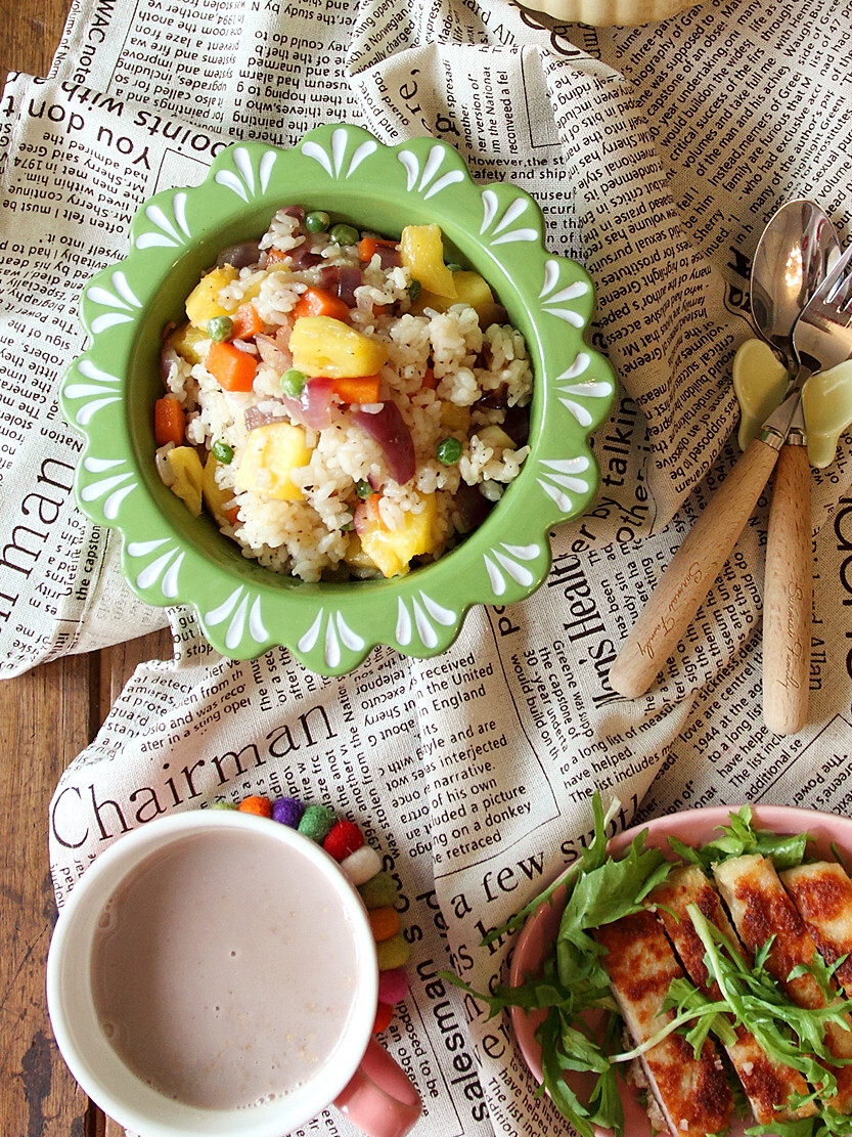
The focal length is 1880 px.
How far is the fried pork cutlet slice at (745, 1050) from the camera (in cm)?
62.9
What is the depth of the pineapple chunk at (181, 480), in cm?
58.8
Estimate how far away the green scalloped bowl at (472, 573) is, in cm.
58.0
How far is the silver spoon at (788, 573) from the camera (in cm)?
65.4
